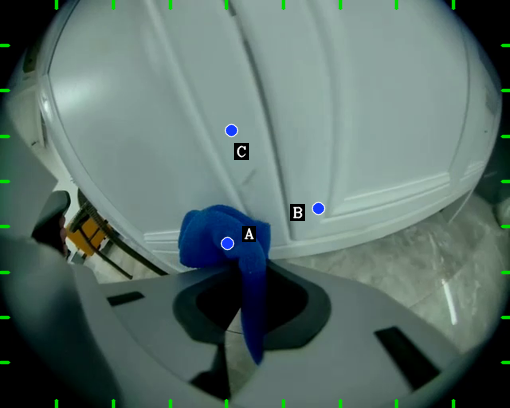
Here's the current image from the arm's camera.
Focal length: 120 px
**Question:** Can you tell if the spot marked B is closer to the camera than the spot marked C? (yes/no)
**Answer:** no

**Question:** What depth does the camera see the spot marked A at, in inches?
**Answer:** 3.6 inches

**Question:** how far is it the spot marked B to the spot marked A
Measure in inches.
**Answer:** 3.5 inches

